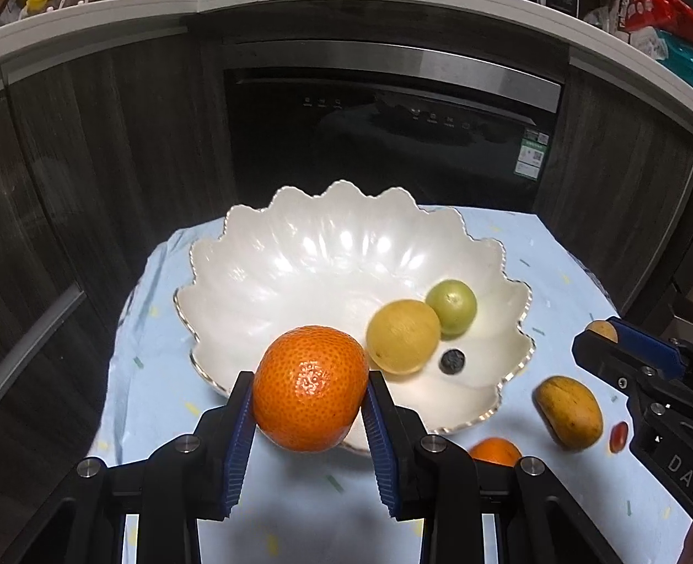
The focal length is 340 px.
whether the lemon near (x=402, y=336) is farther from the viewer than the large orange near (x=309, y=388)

yes

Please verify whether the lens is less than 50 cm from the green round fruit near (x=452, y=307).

yes

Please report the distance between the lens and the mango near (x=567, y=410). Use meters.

0.215 m

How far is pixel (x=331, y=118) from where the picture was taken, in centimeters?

53.9 cm

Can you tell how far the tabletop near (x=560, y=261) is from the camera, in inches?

15.5 in

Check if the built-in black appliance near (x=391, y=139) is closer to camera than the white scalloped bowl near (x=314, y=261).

no

